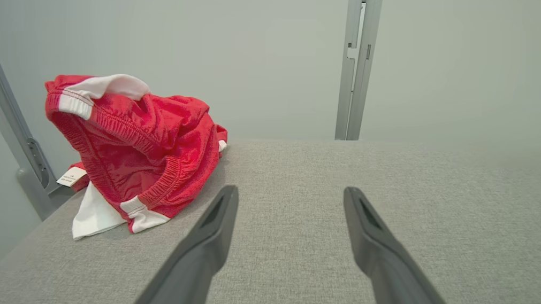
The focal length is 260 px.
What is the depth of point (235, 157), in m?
0.404
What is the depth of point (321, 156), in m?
0.403
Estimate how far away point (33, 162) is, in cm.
83.0
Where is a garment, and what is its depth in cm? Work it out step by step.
Pixel: (147, 139)
Edges: (121, 74), (166, 221)
Span in pixels = sqrt((166 - 121)**2 + (221 - 74)**2) = 154 px
True span ~ 15.5 cm
Distance = focal length * true span / span in pixels = 260 * 15.5 / 154 = 26.2 cm
